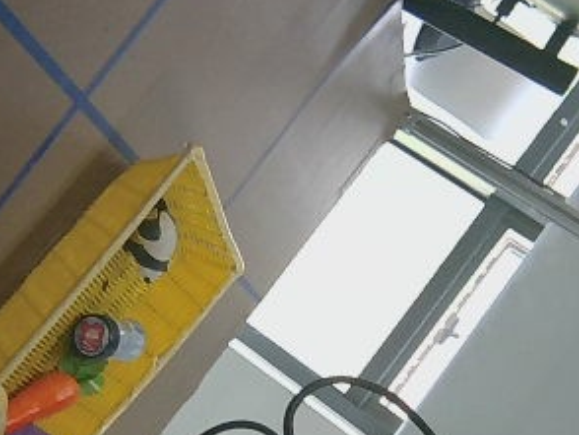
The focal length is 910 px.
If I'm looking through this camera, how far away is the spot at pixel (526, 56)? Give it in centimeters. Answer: 121.4
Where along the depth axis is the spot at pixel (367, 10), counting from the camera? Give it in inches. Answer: 44.1
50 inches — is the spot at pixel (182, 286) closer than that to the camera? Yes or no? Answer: Yes.
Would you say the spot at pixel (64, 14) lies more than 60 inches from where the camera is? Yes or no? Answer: No.
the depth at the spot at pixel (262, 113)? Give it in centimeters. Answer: 104.2
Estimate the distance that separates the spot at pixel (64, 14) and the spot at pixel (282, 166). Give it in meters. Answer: 0.556
